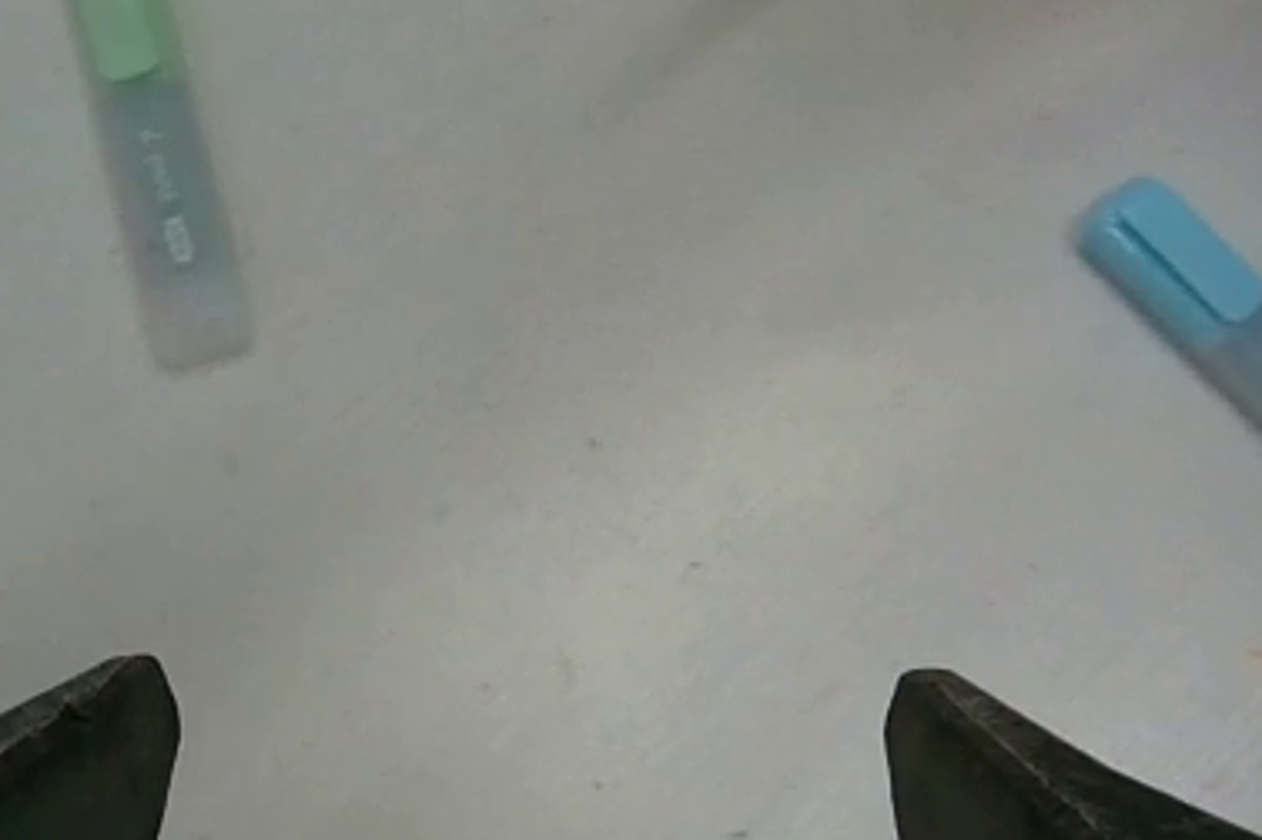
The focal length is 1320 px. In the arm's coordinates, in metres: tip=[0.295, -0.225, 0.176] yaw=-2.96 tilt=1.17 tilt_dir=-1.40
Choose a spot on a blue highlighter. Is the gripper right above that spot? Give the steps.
Blue highlighter: at (1193, 286)
Going straight down, the gripper lands at: (529, 818)
Offset right in the image ≈ 0.161 m
Offset up in the image ≈ 0.127 m
Image right, in the arm's axes = (cos(yaw), sin(yaw)) = (cos(-2.96), sin(-2.96)) = (-0.984, -0.181)
Image up, in the arm's axes = (-sin(yaw), cos(yaw)) = (0.181, -0.984)
Move = offset right · image right + offset up · image up = 0.161 · (-0.984, -0.181) + 0.127 · (0.181, -0.984) = (-0.135, -0.154) m
New position = tip + move = (0.295, -0.225) + (-0.135, -0.154) = (0.160, -0.379) m
Length of the move = √((-0.135)² + (-0.154)²) = 0.205 m
Lined up (within 0.02 m)? 0.205 ≥ 0.02, so no
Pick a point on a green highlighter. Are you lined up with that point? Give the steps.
Green highlighter: at (182, 252)
Going straight down, the gripper lands at: (529, 818)
Offset right in the image ≈ -0.086 m
Offset up in the image ≈ 0.133 m
Image right, in the arm's axes = (cos(yaw), sin(yaw)) = (cos(-2.96), sin(-2.96)) = (-0.984, -0.181)
Image up, in the arm's axes = (-sin(yaw), cos(yaw)) = (0.181, -0.984)
Move = offset right · image right + offset up · image up = -0.086 · (-0.984, -0.181) + 0.133 · (0.181, -0.984) = (0.109, -0.115) m
New position = tip + move = (0.295, -0.225) + (0.109, -0.115) = (0.404, -0.340) m
Length of the move = √(0.109² + (-0.115)²) = 0.158 m
Lined up (within 0.02 m)? 0.158 ≥ 0.02, so no
